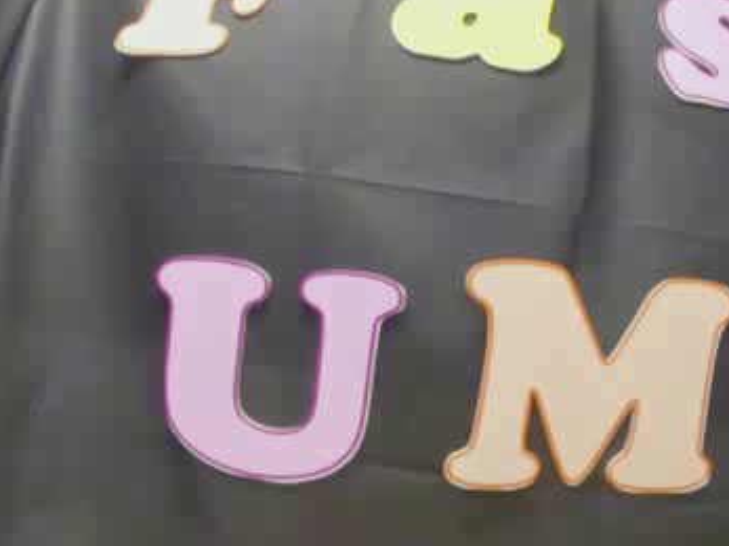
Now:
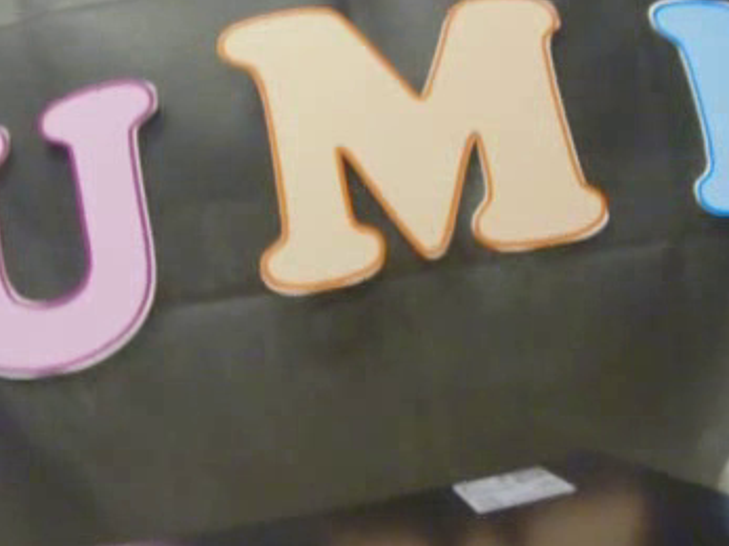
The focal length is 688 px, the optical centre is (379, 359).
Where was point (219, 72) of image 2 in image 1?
[460, 297]
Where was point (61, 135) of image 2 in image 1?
[317, 302]
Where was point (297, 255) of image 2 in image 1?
[474, 461]
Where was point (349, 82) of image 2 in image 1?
[557, 338]
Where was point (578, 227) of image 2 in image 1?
[683, 485]
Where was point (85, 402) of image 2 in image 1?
[270, 505]
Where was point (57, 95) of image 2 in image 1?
[321, 265]
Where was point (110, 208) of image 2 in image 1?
[342, 378]
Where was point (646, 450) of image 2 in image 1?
out of view
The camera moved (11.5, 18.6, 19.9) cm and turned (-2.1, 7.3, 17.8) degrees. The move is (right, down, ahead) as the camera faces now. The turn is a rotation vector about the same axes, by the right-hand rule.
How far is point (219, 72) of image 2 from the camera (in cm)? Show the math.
Match in image 1: (460, 297)
Lens distortion: too large to triangulate
Depth by eye ≈ 60.6 cm
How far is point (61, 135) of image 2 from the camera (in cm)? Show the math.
Match in image 1: (317, 302)
Lens distortion: too large to triangulate
Depth by eye ≈ 59.0 cm
